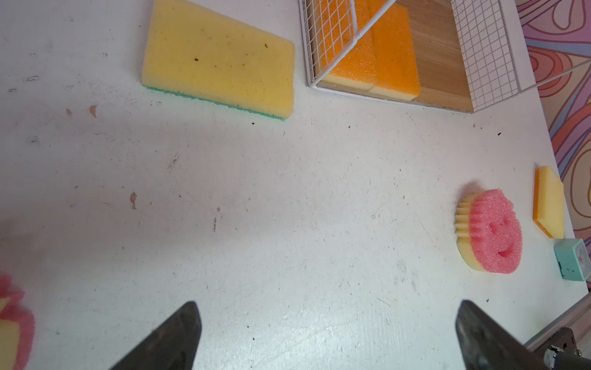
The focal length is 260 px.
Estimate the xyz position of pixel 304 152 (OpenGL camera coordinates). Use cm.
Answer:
(1.0, 3.1, -26.3)

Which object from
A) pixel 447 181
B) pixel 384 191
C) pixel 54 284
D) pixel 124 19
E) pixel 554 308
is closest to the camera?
pixel 54 284

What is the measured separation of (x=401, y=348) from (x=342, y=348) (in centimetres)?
7.5

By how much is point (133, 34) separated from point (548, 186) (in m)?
0.660

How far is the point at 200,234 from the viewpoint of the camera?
0.707 feet

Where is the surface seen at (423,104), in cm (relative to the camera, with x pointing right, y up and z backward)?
(18.3, 10.7, -34.9)

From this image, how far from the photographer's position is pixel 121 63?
0.692 ft

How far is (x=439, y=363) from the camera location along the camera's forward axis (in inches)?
11.60

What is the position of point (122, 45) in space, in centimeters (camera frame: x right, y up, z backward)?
(-13.0, 10.0, -21.3)

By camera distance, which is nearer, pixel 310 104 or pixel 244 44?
pixel 244 44

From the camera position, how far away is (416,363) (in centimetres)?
28.2

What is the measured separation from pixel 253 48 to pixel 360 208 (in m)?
0.181

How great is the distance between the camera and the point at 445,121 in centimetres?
37.0

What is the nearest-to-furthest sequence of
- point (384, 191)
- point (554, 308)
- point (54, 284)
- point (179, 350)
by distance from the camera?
1. point (179, 350)
2. point (54, 284)
3. point (384, 191)
4. point (554, 308)

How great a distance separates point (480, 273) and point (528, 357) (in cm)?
35.9

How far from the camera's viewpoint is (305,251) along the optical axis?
9.75 inches

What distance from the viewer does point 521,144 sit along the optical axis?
0.465 m

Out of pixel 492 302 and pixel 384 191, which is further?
pixel 492 302

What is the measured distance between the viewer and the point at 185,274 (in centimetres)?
20.7

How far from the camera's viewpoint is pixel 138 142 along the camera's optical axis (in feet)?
0.681

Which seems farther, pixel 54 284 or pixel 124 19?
pixel 124 19

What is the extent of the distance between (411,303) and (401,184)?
4.99 inches

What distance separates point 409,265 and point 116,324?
268mm
